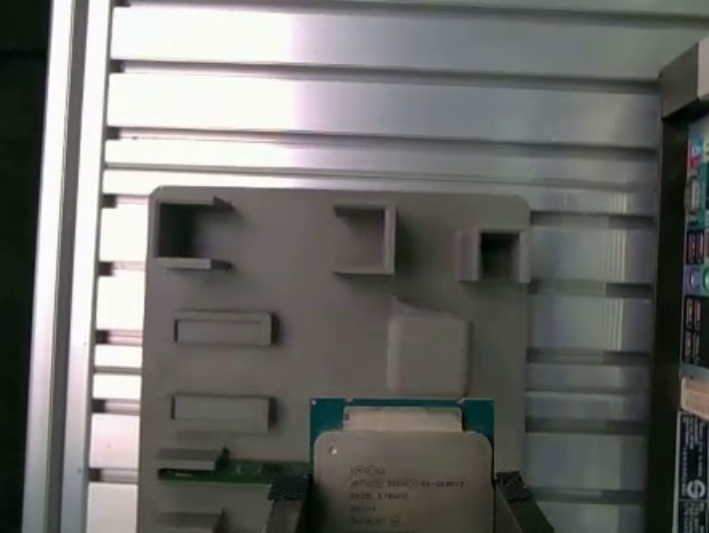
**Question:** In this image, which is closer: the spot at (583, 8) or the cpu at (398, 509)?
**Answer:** The cpu at (398, 509)

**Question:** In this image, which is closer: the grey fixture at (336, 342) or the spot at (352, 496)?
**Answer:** The spot at (352, 496)

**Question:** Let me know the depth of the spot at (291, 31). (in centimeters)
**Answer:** 37cm

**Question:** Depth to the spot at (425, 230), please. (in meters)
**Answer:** 0.36m

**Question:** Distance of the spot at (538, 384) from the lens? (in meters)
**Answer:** 0.37m

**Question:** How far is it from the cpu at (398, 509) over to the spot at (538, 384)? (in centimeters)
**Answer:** 24cm

